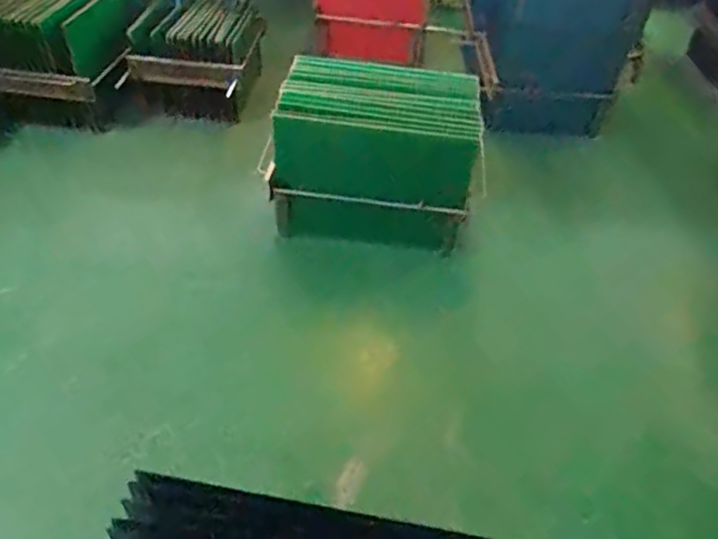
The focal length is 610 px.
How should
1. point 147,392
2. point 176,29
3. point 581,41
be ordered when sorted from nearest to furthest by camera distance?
point 147,392 → point 176,29 → point 581,41

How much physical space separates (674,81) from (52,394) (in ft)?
7.965

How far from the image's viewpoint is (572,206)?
242.5 centimetres

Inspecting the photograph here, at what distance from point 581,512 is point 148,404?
1.275 metres

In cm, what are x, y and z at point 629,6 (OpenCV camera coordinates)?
(106.1, -103.2, 239.1)

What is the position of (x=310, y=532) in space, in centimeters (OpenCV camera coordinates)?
(-7.2, 38.5, 89.3)

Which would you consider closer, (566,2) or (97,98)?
(97,98)

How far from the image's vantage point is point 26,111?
2.094m

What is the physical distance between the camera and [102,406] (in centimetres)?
166.2

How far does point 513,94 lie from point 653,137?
0.606 m

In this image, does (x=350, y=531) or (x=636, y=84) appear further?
(x=636, y=84)

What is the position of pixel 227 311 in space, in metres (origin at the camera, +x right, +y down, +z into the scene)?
(-0.405, 0.128, 1.879)

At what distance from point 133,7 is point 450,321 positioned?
161.8 cm

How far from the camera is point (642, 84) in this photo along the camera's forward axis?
7.897 ft

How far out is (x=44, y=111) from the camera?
2129 mm

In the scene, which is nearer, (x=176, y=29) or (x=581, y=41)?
(x=176, y=29)

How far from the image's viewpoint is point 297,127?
5.774 ft

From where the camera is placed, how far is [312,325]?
6.163 feet

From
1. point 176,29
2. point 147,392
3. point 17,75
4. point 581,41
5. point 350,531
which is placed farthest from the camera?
point 581,41

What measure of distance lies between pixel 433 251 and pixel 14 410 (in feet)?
4.096

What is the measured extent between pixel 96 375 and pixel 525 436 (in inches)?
49.93

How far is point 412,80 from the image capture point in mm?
1802

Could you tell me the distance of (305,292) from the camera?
1908 millimetres
